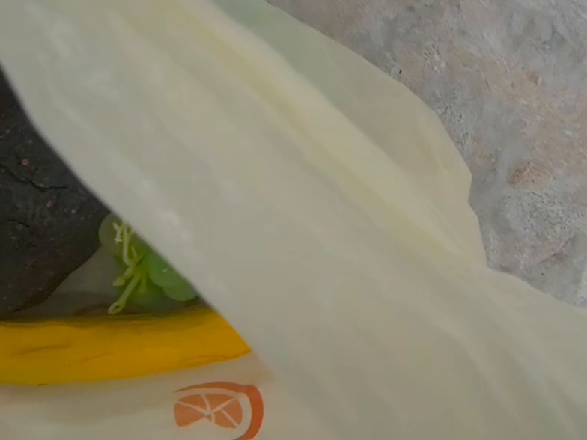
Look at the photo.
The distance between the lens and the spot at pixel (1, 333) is 9.2 inches.
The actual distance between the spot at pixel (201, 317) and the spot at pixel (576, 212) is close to 9.6 inches.
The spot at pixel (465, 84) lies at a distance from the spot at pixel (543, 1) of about 3.4 inches.
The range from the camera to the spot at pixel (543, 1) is 12.0 inches.
